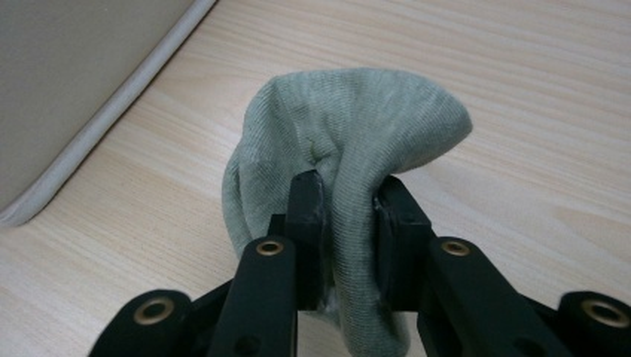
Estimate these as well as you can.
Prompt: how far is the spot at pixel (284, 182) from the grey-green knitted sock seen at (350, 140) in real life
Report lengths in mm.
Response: 27 mm

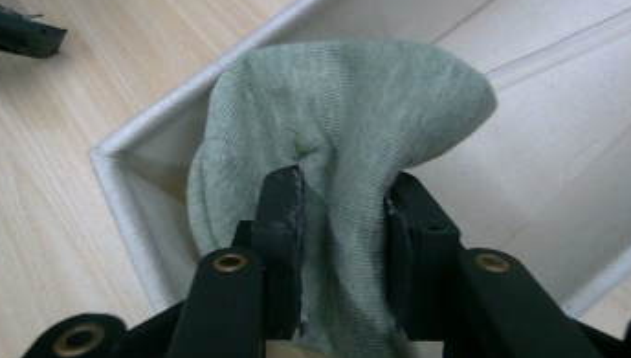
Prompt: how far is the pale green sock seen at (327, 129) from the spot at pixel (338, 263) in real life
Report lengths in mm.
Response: 34 mm

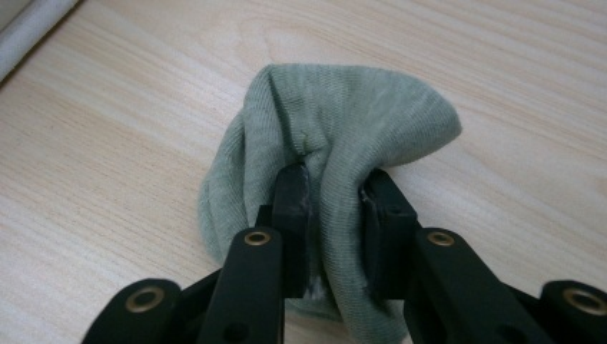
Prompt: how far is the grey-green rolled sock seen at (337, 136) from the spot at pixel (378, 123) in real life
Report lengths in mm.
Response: 14 mm

